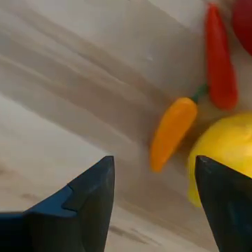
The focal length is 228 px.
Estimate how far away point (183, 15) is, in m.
0.122
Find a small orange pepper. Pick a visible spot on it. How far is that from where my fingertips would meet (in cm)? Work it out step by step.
Where the fingertips would meet: pixel (160, 165), depth ≈ 10.9 cm
Small orange pepper: pixel (170, 132), depth ≈ 13.3 cm
Forward = object depth - fingertip depth = 13.3 - 10.9 = 2.4 cm
Right of the fingertips ≈ 0.8 cm
Down from the fingertips ≈ -1.5 cm
Total distance = √(forward² + right² + down²) = √(2.4² + 0.8² + (-1.5)²) = 2.9 cm
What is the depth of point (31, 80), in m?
0.132
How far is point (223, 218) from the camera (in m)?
0.079
